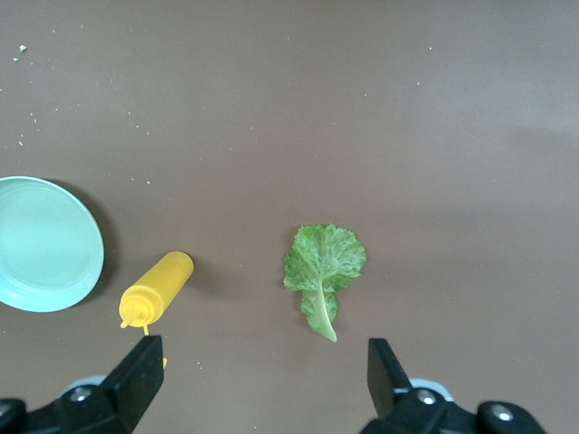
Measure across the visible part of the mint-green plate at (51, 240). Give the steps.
Actual size: about 18.7 cm
Opposite edges: (52, 183), (52, 310)
Size in the image = 310 - 183 = 127 px
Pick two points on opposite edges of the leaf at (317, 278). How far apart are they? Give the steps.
Actual size: about 13.7 cm
Opposite edges: (305, 313), (337, 227)
Size in the image = sqrt((337 - 305)^2 + (313 - 227)^2) = 92 px
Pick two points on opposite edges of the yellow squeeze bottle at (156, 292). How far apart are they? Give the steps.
Actual size: about 4.2 cm
Opposite edges: (139, 279), (169, 302)
Size in the image = sqrt((169 - 139)^2 + (302 - 279)^2) = 38 px
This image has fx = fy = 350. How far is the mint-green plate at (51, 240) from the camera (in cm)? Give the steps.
Distance from the camera = focal length * actual size / size in the image = 350 * 18.7 / 127 = 51.5 cm
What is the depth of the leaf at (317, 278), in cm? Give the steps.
Distance from the camera = focal length * actual size / size in the image = 350 * 13.7 / 92 = 52.1 cm
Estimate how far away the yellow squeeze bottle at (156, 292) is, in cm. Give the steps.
Distance from the camera = focal length * actual size / size in the image = 350 * 4.2 / 38 = 38.7 cm
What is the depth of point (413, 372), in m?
0.57
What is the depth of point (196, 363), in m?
0.56
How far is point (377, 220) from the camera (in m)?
0.51
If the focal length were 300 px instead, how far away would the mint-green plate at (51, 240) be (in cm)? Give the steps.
Distance from the camera = focal length * actual size / size in the image = 300 * 18.7 / 127 = 44.2 cm
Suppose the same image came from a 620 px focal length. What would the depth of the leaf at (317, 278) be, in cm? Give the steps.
Distance from the camera = focal length * actual size / size in the image = 620 * 13.7 / 92 = 92.3 cm
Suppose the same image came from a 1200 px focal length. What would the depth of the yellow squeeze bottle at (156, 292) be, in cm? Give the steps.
Distance from the camera = focal length * actual size / size in the image = 1200 * 4.2 / 38 = 132.6 cm
